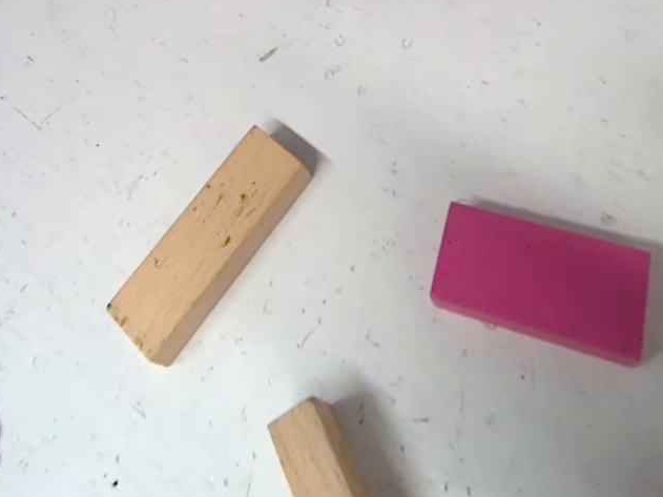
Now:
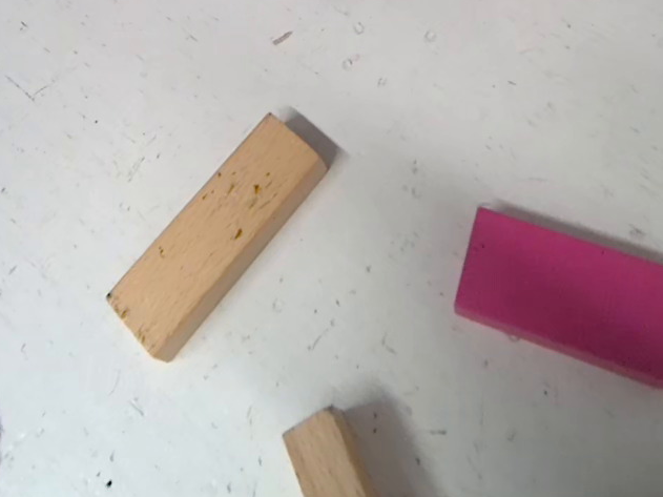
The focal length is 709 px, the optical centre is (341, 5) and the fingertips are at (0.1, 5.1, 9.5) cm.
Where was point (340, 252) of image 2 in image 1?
[326, 254]
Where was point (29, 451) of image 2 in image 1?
[42, 456]
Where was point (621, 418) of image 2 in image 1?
[595, 398]
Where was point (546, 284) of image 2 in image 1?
[518, 272]
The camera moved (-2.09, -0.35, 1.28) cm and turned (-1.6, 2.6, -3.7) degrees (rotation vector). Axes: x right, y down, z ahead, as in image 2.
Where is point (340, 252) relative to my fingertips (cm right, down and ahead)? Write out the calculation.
Match in image 1: (326, 254)
Lens distortion: small
Without the rotation = (326, 254) rotated by (1.6, -2.6, 3.7) degrees = (279, 230)
Parallax in x = 279 - 340 = -61 px
Pixels from centre = 279 - 341 = -62 px
Depth = (focal length * move right - pixels from centre * move ahead) / parallax = (709 * (-2.09) - (-62) * 1.28) / (-61) = (-1481.81 - (-79.36)) / (-61) = -1402.45 / (-61) = 23.0 cm
Right of the camera: about 0.0 cm
Down from the camera: about 7.5 cm
From the fingertips = (right, down, depth) - fingertips = (0.0, 7.5, 23.0) - (0.1, 5.1, 9.5) = (-0.1, 2.4, 13.5) cm
Between the fingers? no
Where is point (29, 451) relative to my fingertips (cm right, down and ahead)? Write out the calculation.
Match in image 1: (42, 456)
Lens distortion: small
Without the rotation = (42, 456) rotated by (1.6, -2.6, 3.7) degrees = (-19, 417)
Parallax in x = -19 - 29 = -48 px
Pixels from centre = -19 - 341 = -360 px
Depth = (focal length * move right - pixels from centre * move ahead) / parallax = (709 * (-2.09) - (-360) * 1.28) / (-48) = (-1481.81 - (-460.8)) / (-48) = -1021.01 / (-48) = 21.3 cm
Right of the camera: about -9.4 cm
Down from the camera: about 12.6 cm
From the fingertips = (right, down, depth) - fingertips = (-9.4, 12.6, 21.3) - (0.1, 5.1, 9.5) = (-9.5, 7.5, 11.8) cm
Between the fingers? no
